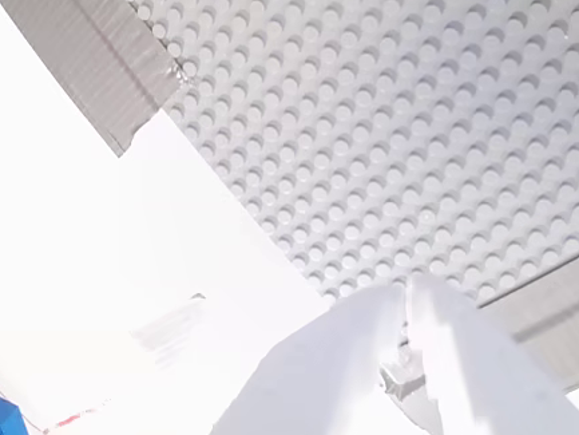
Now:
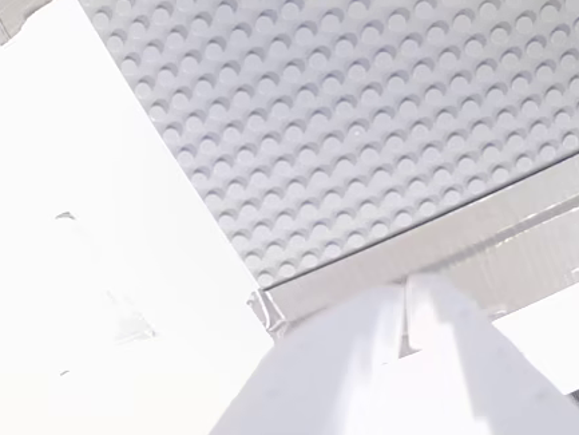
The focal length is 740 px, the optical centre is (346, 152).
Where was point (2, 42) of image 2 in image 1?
[118, 154]
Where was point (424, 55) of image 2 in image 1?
[475, 140]
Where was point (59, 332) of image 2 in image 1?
[211, 393]
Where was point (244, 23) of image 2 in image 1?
[308, 127]
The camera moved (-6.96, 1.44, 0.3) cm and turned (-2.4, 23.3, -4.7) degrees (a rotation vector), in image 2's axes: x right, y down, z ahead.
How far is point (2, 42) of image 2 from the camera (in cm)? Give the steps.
In image 1: (118, 154)
Lens distortion: too large to triangulate
Estimated depth ≈ 19.7 cm
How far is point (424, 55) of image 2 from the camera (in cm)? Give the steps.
In image 1: (475, 140)
Lens distortion: small
Without the rotation = (475, 140) rotated by (2.4, -23.3, 4.7) degrees = (172, 106)
Parallax in x = 172 - 424 = -252 px
Pixels from centre = 172 - 346 = -174 px
Depth = (focal length · move right - pixels from centre · move ahead) / parallax = (740 · (-6.96) - (-174) · 0.3) / (-252) = (-5150.4 - (-52.2)) / (-252) = -5098.2 / (-252) = 20.2 cm
